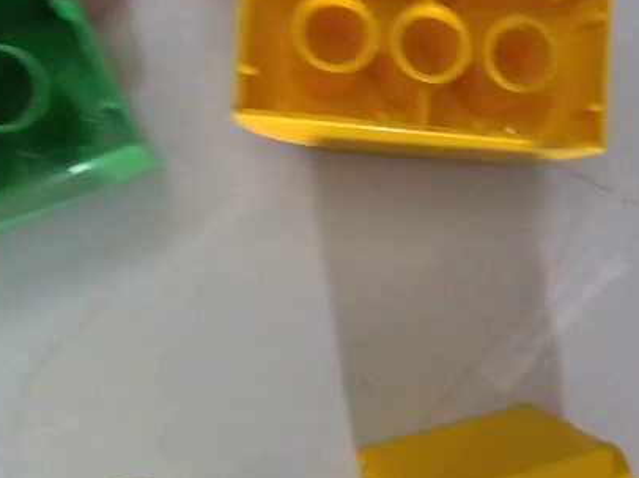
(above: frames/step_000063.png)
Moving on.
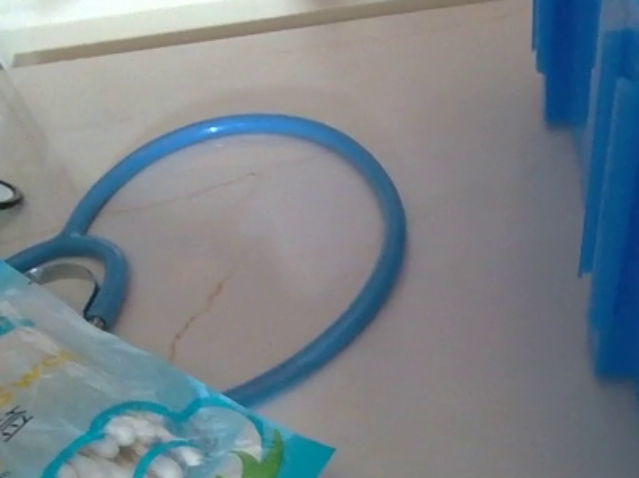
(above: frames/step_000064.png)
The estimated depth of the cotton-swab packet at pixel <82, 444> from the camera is 0.170 meters.
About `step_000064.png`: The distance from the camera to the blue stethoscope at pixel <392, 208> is 0.249 meters.
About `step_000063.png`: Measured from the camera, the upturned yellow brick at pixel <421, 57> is 0.108 meters away.
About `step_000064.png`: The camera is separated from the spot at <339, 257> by 0.242 meters.
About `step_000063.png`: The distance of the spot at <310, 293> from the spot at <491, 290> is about 0.037 meters.
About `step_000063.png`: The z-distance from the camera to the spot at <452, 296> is 0.124 meters.
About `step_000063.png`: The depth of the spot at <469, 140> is 0.103 meters.
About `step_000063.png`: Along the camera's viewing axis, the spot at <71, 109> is 0.109 meters out.
